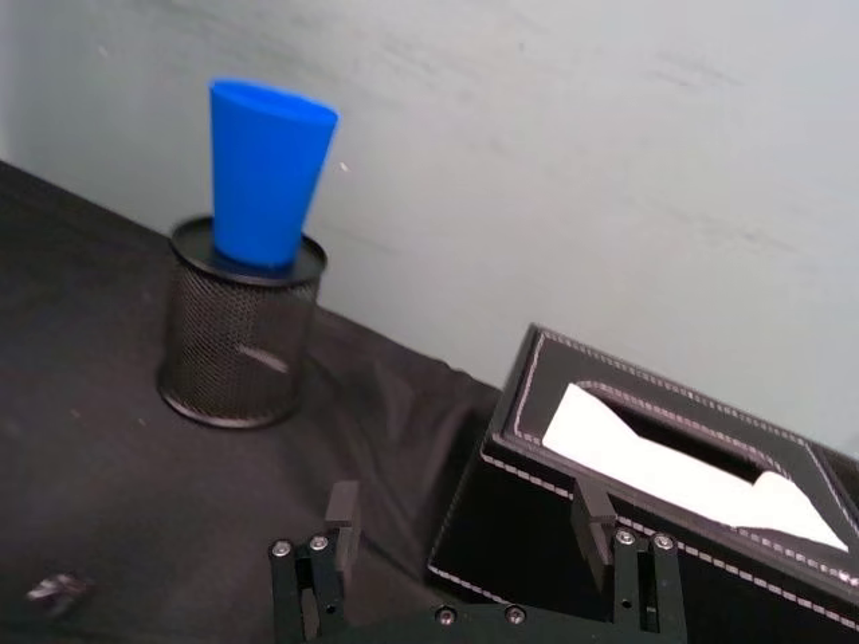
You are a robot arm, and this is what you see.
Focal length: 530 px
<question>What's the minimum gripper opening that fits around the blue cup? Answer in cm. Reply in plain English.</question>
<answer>5.0 cm, roughly.</answer>
